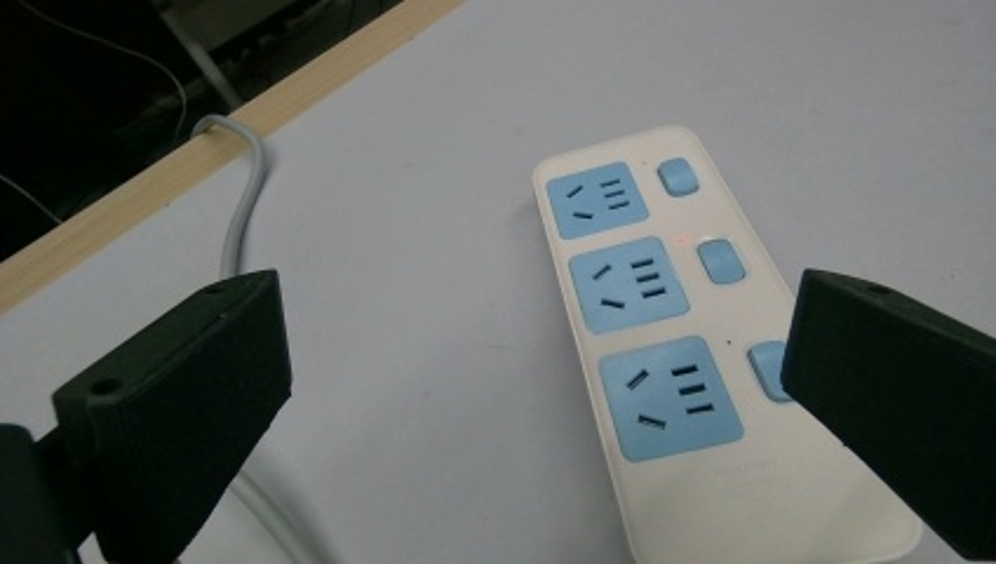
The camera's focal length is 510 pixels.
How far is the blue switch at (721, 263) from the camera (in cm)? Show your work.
Physical size ~ 1.8 cm
Edge pixels: (710, 239), (732, 284)
Apparent size = sqrt((732 - 710)**2 + (284 - 239)**2) = 50 px
Distance = focal length * physical size / apparent size = 510 * 1.8 / 50 = 18.4 cm
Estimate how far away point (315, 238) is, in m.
0.269
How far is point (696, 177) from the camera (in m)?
0.198
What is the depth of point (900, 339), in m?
0.071
